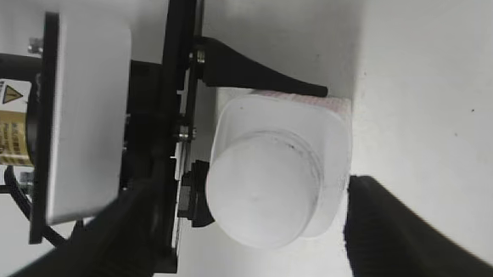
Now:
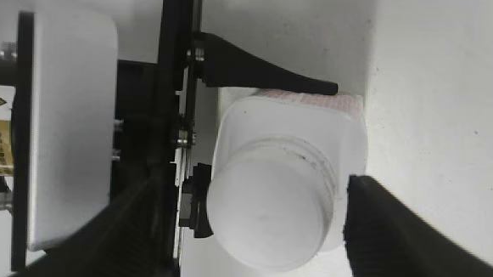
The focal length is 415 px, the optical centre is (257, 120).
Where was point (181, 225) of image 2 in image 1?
[179, 216]
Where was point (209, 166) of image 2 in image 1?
[206, 162]
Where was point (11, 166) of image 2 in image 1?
[25, 156]
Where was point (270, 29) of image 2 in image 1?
[266, 35]
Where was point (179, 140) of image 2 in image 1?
[180, 135]
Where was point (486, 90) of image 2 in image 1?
[466, 95]
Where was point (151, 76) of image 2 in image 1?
[156, 75]
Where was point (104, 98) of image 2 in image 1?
[118, 90]
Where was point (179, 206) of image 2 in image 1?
[178, 198]
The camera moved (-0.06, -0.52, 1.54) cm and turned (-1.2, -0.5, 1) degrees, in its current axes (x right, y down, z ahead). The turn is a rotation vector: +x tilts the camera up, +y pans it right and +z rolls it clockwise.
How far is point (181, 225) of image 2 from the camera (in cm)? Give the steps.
In image 1: (179, 216)
Lens distortion: small
Corrected for the turn = (179, 216) rotated by (1.2, 0.5, -1) degrees = (185, 208)
Shift in y = 208 - 225 = -17 px
Pixels from centre = 208 - 120 = 88 px
Depth = (focal length * move down - pixels from centre * move ahead) / shift = (415 * (-0.52) - 88 * 1.54) / (-17) = (-215.8 - 135.52) / (-17) = -351.32 / (-17) = 20.7 cm
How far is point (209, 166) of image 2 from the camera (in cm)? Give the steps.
In image 1: (206, 162)
Lens distortion: small
Corrected for the turn = (206, 162) rotated by (1.2, 0.5, -1) degrees = (210, 154)
Shift in y = 154 - 166 = -12 px
Pixels from centre = 154 - 120 = 34 px
Depth = (focal length * move down - pixels from centre * move ahead) / shift = (415 * (-0.52) - 34 * 1.54) / (-12) = (-215.8 - 52.36) / (-12) = -268.16 / (-12) = 22.3 cm
